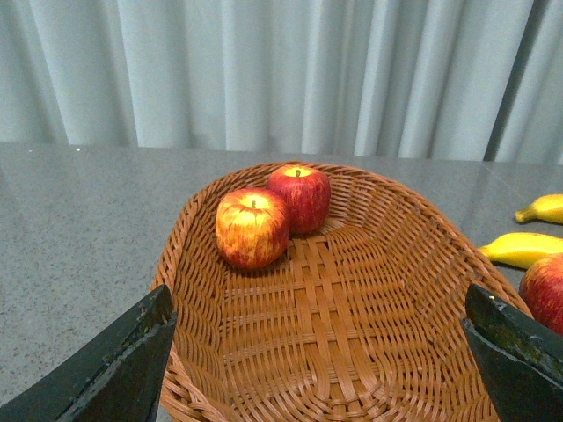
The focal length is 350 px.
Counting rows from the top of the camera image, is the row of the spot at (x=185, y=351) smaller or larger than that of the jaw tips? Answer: larger
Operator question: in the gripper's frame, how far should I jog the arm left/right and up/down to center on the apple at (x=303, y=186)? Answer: 13 millimetres right; 76 millimetres down
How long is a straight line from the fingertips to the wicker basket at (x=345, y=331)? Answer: 184 millimetres
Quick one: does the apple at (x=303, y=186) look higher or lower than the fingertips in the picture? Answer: higher
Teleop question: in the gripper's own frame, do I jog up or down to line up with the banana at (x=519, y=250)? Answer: down
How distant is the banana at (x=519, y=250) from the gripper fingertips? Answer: 343 millimetres
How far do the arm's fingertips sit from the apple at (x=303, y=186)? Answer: 245 millimetres
